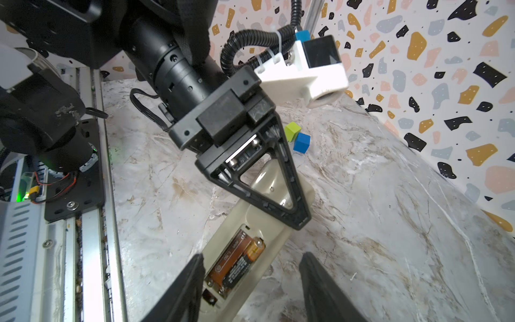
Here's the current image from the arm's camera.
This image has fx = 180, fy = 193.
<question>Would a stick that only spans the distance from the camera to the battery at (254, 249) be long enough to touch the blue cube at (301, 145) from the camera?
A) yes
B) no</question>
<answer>B</answer>
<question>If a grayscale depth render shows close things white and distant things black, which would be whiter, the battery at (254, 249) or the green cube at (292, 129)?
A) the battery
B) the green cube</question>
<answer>A</answer>
